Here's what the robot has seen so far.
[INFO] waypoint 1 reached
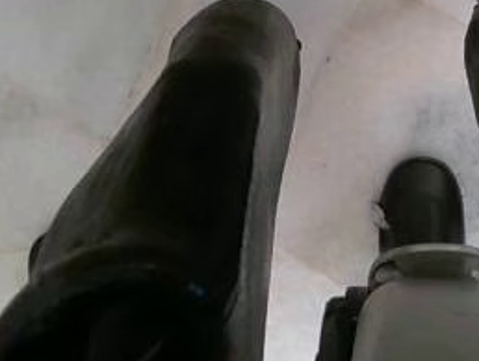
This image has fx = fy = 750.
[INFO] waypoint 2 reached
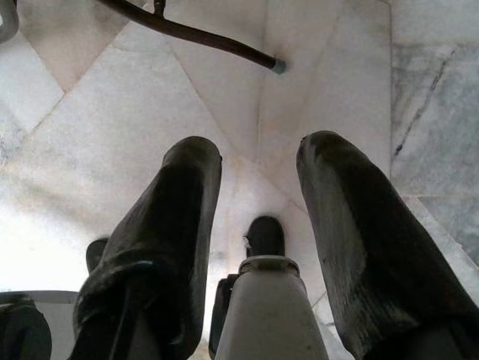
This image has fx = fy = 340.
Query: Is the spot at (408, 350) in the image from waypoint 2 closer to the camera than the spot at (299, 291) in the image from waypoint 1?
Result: Yes.
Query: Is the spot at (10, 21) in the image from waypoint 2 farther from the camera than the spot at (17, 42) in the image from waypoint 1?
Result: No.
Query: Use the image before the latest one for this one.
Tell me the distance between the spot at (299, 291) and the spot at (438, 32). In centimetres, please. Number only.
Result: 25.6
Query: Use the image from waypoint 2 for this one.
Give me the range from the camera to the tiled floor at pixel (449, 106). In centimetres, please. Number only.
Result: 64.6
